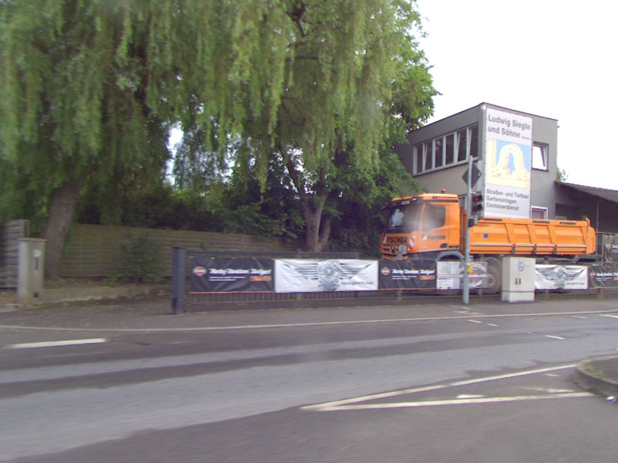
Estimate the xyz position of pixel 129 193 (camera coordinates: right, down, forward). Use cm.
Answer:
(-821, -165, 2168)

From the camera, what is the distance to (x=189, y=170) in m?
17.2

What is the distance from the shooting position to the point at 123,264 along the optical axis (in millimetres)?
15689

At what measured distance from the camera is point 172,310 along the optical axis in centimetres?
1036

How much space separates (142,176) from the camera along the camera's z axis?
19065 mm

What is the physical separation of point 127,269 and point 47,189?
3465 millimetres

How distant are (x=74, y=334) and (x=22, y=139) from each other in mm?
7129

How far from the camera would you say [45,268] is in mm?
14419

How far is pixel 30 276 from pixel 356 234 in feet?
53.0

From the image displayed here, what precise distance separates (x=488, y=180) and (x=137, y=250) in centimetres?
1559

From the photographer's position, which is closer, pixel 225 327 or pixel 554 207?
pixel 225 327

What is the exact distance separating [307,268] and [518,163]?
1533 cm

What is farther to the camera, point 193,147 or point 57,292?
point 193,147

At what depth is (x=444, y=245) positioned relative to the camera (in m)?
15.2

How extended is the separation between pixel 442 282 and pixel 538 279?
417cm

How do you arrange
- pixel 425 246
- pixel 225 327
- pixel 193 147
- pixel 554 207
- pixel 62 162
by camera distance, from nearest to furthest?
pixel 225 327
pixel 62 162
pixel 425 246
pixel 193 147
pixel 554 207

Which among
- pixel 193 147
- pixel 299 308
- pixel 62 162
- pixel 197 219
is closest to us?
pixel 299 308

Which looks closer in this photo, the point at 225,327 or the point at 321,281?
the point at 225,327

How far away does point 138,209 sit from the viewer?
782 inches

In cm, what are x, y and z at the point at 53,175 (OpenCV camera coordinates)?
(-710, -149, 1330)

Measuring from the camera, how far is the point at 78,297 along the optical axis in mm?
13775

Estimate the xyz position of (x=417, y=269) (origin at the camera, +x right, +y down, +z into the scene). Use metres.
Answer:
(3.17, 1.06, 13.22)

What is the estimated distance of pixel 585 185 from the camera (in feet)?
76.4
